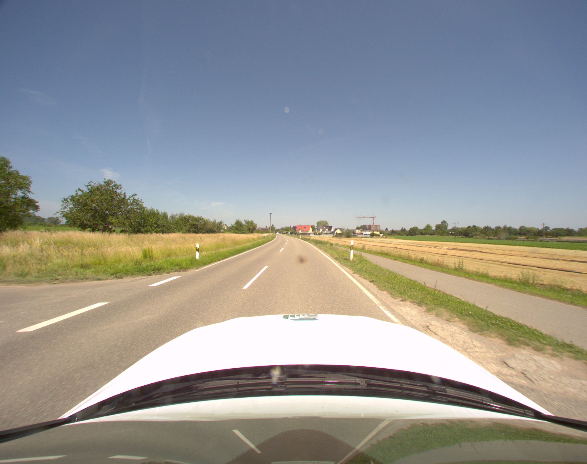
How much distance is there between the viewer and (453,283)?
7437mm

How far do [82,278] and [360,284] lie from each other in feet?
30.9

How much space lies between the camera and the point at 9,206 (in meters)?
18.1

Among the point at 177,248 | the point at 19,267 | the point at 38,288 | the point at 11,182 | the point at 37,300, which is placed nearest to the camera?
the point at 37,300

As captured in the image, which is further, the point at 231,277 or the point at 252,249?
the point at 252,249

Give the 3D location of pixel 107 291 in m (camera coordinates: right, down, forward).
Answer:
(-5.35, 1.68, 6.16)

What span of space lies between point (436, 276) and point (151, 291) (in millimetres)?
10029

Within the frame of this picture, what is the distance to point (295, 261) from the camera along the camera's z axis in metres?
11.9

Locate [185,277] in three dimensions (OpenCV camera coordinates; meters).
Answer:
(-4.09, 1.70, 8.00)

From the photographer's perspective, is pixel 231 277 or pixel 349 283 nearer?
pixel 349 283

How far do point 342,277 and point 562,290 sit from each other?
280 inches

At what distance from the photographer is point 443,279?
8.09 meters

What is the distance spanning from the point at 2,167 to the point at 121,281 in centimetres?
2093

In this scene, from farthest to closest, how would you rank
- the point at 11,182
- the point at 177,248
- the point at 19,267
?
the point at 11,182
the point at 177,248
the point at 19,267

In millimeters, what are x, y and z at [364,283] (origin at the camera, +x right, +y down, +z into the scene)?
(1972, 1534, 6479)

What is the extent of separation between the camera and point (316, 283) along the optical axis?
6.56 metres

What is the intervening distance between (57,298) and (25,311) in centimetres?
110

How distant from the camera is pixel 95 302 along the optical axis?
517 cm

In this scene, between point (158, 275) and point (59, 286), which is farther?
point (158, 275)

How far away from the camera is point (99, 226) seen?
1094 inches

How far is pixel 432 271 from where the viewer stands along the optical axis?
33.4ft

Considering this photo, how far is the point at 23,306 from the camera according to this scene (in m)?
5.00

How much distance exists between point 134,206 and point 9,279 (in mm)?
26905
